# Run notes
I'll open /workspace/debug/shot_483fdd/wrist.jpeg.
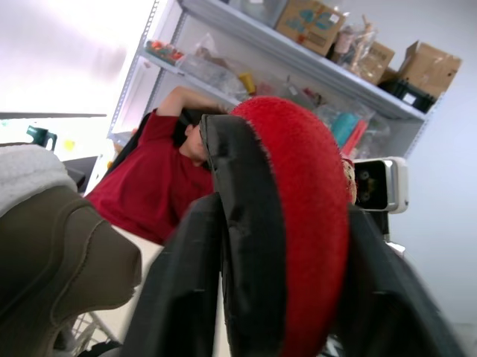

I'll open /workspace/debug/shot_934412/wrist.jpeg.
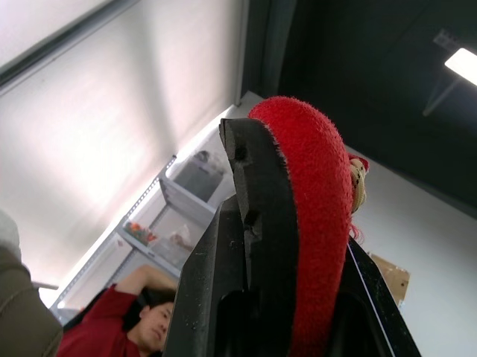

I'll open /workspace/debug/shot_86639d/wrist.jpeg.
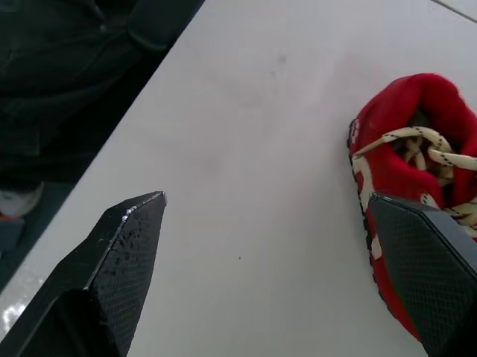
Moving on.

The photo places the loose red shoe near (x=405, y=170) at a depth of 15.8 cm.
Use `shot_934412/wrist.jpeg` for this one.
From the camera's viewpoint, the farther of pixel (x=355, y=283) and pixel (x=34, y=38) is pixel (x=34, y=38).
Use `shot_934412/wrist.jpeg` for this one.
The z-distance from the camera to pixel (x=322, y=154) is 6.1 cm.
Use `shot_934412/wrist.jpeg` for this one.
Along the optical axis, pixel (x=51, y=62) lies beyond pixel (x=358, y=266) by 90.9 cm.
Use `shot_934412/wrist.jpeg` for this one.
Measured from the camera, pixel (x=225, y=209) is 8.1 cm away.
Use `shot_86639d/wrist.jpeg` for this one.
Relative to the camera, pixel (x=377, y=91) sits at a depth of 19.3 cm.
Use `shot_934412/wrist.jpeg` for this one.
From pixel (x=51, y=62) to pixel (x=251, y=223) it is 117.7 cm.
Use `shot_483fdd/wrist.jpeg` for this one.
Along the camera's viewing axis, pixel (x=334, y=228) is 6.4 cm out.
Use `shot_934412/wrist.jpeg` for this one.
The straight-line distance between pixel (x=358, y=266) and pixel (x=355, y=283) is 0.4 cm.
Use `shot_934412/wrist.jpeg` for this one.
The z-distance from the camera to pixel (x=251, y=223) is 6.3 cm.
